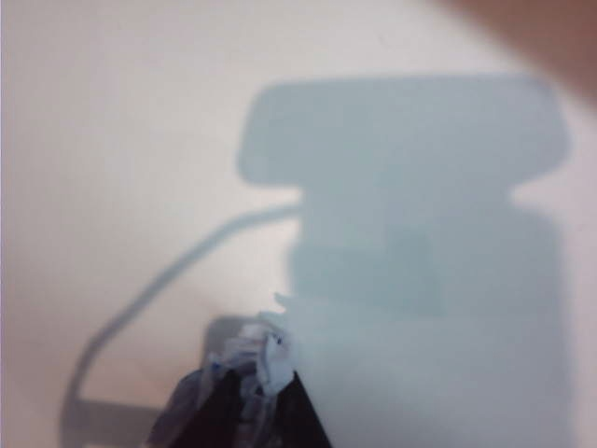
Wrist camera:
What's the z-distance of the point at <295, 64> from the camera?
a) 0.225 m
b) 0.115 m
b) 0.115 m
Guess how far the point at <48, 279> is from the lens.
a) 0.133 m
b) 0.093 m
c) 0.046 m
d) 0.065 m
a) 0.133 m
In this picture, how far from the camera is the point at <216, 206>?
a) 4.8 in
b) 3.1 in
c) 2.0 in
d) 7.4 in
a) 4.8 in
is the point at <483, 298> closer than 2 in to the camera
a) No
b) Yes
a) No
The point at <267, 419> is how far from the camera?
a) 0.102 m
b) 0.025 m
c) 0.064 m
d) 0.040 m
a) 0.102 m
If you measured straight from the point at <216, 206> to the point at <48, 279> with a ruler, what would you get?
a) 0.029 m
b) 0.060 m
b) 0.060 m
